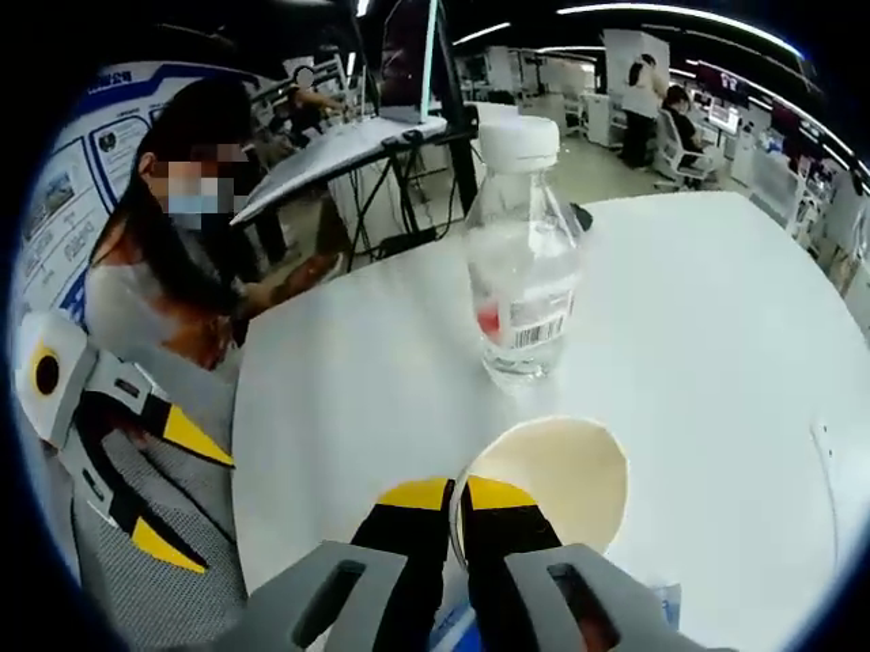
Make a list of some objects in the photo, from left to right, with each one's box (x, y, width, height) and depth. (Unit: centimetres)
white desk: [231, 115, 216, 110]; 27.8 cm
clear plastic bottle: [465, 117, 117, 265]; 10.9 cm

